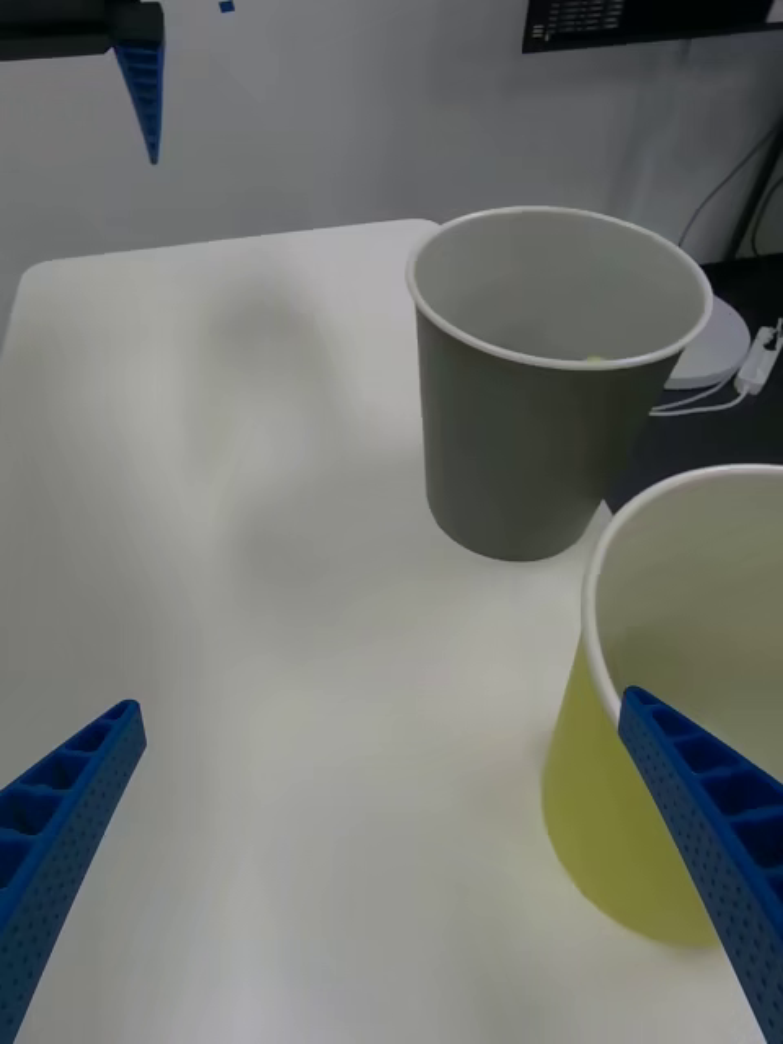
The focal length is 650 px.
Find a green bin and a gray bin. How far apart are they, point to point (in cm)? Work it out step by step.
Green bin: pixel (643, 816), depth ≈ 26.4 cm
Gray bin: pixel (530, 424), depth ≈ 42.0 cm
Offset across the image ≈ 18.7 cm
Depth offset = 42.0 - 26.4 = 15.6 cm
Straight-line distance = √(offset across the image² + depth offset²) = √(18.7² + 15.6²) = 24.4 cm
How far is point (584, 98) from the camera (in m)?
1.70
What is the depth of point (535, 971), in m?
0.37
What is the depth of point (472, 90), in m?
1.62
